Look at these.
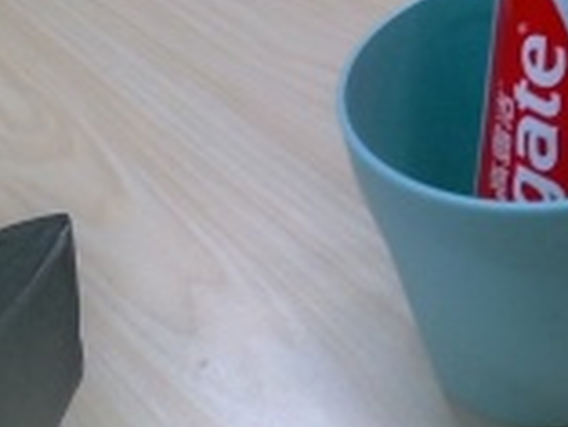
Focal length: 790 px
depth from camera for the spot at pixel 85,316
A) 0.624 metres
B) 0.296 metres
B)
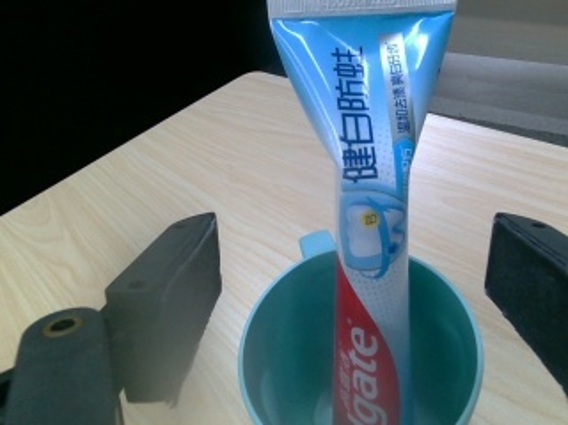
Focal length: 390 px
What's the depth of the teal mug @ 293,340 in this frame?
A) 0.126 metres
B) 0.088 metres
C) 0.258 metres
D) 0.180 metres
D)
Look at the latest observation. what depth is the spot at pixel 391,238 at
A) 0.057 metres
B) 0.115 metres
B)
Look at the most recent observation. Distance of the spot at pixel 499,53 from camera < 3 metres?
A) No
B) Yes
B)
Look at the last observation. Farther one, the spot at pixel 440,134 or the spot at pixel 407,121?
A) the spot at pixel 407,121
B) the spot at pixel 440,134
B)
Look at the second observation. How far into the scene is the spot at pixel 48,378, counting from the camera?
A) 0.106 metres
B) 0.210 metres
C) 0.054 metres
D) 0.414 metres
C)
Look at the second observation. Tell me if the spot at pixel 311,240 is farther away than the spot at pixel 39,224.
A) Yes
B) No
B)
